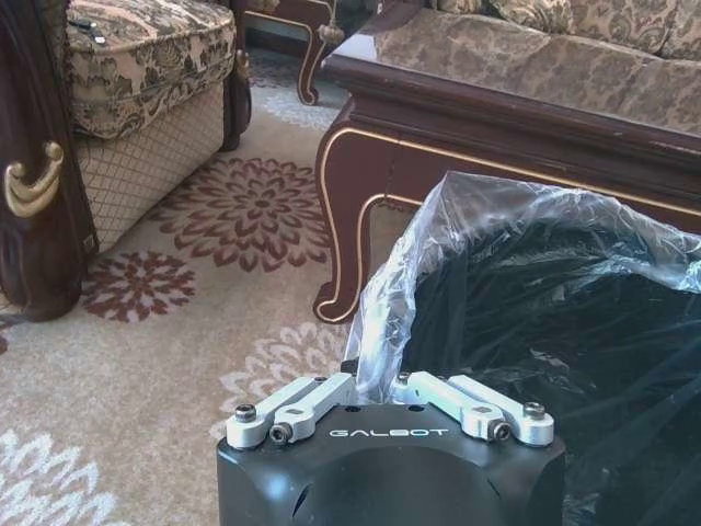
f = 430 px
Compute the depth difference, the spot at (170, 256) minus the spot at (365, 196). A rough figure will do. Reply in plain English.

The spot at (170, 256) is 26 centimetres farther back.

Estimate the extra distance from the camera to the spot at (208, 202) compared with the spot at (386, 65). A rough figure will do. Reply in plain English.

The spot at (208, 202) sits 60 centimetres further back.

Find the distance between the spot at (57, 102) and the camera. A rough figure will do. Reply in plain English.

It's about 64 centimetres away.

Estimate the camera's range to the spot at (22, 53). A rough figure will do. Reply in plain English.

Depth: 55 centimetres.

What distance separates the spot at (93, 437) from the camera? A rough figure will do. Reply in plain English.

Estimated at 63 centimetres.

